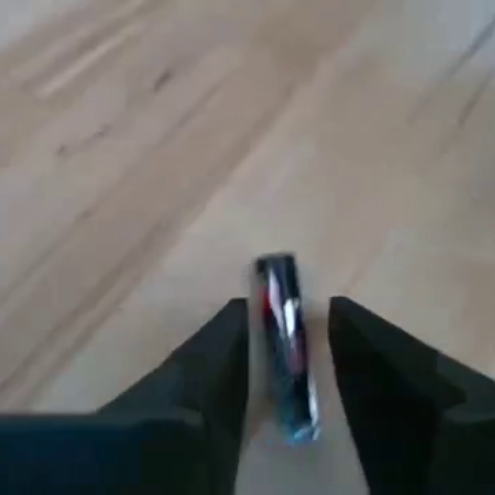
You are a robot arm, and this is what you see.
[request] What would a ruler say the small battery at pixel (285,345) is, lengthwise?
[reply] 40 mm.
[request] In this picture, how far from the camera is the small battery at pixel (285,345)?
[reply] 96 mm.
